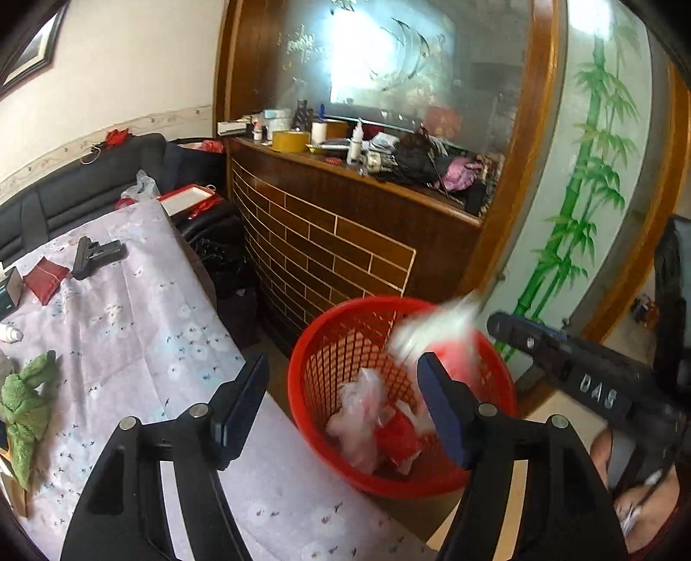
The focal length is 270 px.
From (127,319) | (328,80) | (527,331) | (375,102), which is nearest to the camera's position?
(527,331)

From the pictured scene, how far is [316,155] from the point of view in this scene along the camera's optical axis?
1.999 ft

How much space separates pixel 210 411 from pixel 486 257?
45.5 cm

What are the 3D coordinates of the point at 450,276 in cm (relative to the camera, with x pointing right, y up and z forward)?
(20.4, 2.0, 48.4)

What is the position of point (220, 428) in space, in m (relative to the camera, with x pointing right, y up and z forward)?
(-0.036, -0.042, 0.064)

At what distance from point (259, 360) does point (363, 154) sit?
54.8 centimetres

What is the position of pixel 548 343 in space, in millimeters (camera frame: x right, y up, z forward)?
(102, -28, 102)

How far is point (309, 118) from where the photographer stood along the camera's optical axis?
2.233ft

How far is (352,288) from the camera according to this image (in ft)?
2.236

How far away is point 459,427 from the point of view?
2.58 inches

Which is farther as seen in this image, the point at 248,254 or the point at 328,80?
the point at 248,254

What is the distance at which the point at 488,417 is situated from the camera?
67 millimetres

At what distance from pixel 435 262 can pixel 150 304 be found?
48.3 centimetres

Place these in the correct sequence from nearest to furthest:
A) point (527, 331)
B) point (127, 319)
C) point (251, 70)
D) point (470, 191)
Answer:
point (527, 331) < point (127, 319) < point (470, 191) < point (251, 70)

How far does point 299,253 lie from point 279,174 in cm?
24.0

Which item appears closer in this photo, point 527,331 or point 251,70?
point 527,331

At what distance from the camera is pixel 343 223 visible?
600mm

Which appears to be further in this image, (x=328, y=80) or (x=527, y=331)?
(x=328, y=80)

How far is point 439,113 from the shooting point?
47.8 cm

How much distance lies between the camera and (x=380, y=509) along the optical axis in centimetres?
15.3

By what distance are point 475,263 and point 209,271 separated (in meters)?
0.861

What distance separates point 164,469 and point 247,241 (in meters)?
0.986

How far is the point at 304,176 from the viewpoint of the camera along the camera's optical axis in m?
0.616
